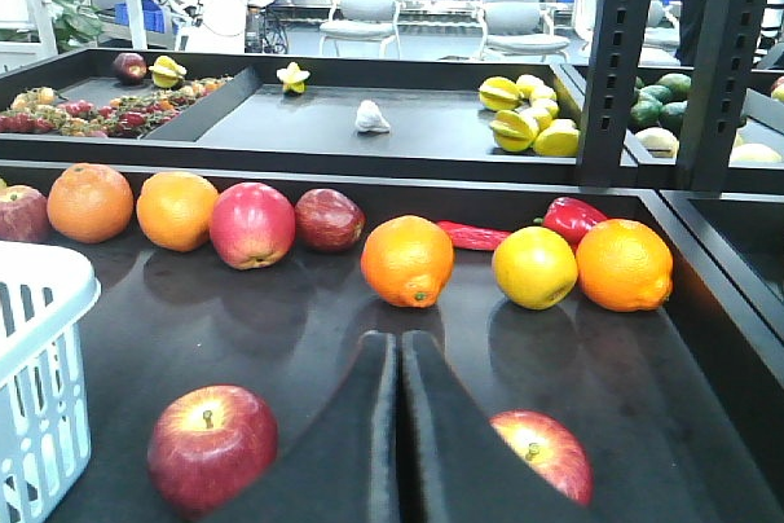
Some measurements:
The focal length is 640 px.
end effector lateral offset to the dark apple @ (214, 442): Left by 10.9 centimeters.
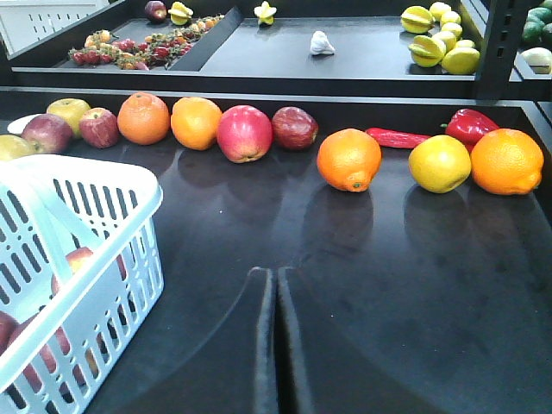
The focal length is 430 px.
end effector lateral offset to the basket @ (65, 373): Left by 16.8 centimeters.
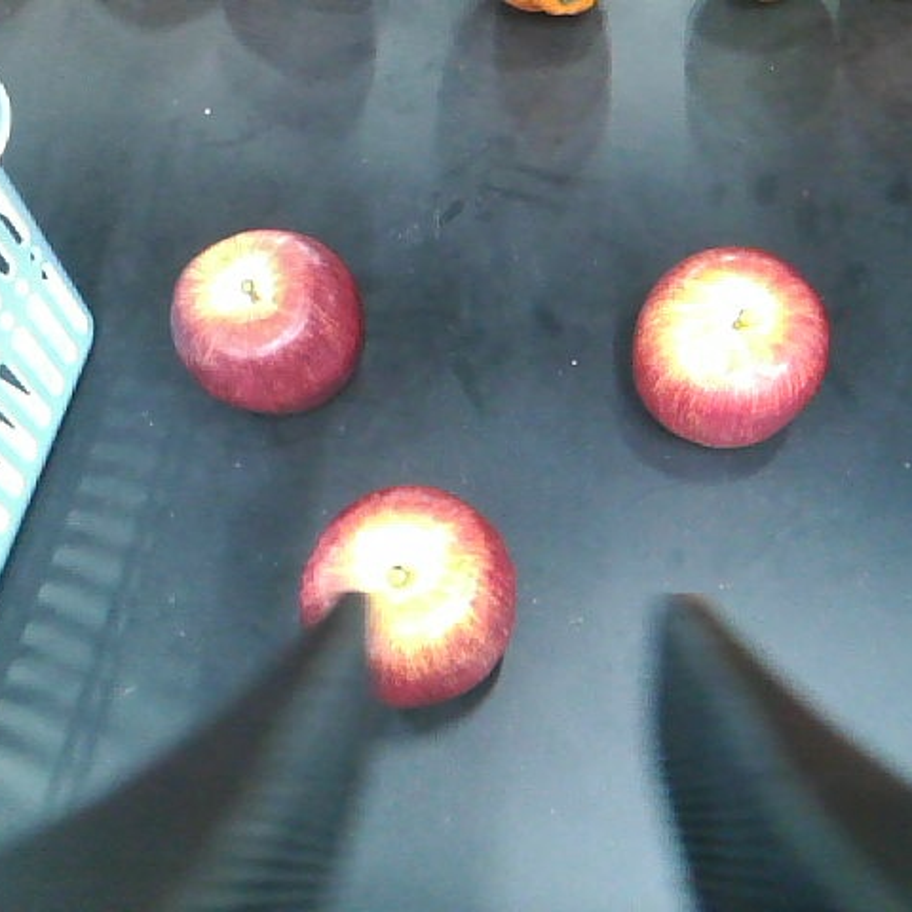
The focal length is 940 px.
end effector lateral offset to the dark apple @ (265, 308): Left by 10.2 centimeters.
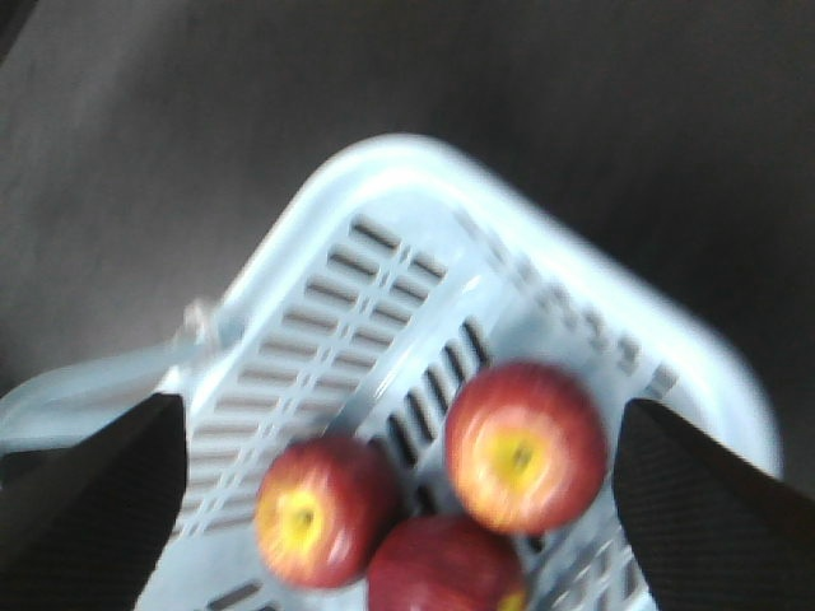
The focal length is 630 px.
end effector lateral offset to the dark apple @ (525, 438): Right by 5.4 centimeters.
